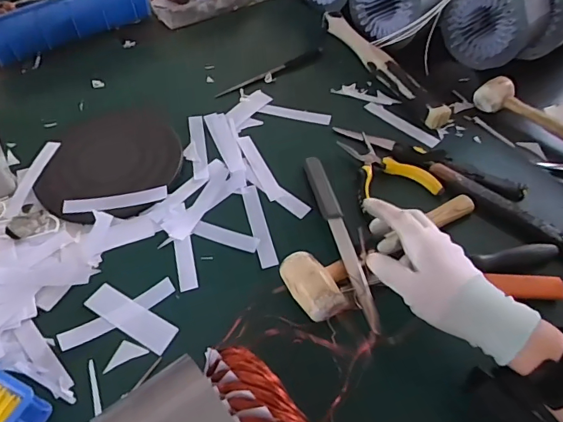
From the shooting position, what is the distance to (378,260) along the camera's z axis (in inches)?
16.81

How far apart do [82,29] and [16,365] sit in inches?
23.61

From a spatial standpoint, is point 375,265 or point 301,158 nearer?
point 375,265

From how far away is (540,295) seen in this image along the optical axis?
515 mm

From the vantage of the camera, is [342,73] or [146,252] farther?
[342,73]

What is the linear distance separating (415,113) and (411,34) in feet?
0.56

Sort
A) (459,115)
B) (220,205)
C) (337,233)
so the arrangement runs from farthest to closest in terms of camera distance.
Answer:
1. (459,115)
2. (220,205)
3. (337,233)

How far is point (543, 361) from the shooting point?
0.37 metres

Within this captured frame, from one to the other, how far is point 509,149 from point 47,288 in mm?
673

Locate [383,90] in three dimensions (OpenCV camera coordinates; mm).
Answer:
(176, -208, 778)

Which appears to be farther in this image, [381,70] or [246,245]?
[381,70]

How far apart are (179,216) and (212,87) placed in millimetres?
278

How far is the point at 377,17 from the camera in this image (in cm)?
83.9

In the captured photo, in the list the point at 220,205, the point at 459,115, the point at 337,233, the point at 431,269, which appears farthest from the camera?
the point at 459,115

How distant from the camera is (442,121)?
28.31 inches

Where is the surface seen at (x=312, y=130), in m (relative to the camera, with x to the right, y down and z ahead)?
(0.047, -0.124, 0.697)

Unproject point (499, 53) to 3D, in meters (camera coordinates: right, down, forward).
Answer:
(0.390, -0.283, 0.806)

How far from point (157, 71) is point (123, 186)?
28.1 centimetres

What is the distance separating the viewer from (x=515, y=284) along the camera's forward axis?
516 mm

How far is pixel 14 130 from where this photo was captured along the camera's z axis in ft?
2.34

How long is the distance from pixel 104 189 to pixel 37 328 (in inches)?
7.62

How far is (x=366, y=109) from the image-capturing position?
740 millimetres

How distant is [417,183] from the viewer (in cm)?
62.9
